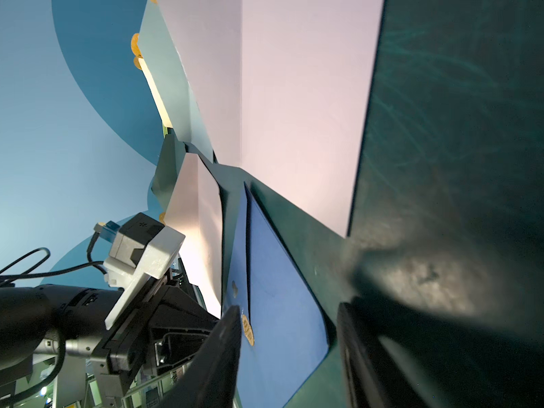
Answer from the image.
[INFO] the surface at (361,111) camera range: 7.5 cm
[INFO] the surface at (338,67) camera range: 7.9 cm
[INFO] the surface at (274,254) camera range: 14.4 cm
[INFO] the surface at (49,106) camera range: 58.8 cm
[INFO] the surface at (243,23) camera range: 13.7 cm
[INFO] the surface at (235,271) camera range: 21.5 cm
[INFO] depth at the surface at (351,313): 8.7 cm
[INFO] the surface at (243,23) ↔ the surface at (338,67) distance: 9.1 cm
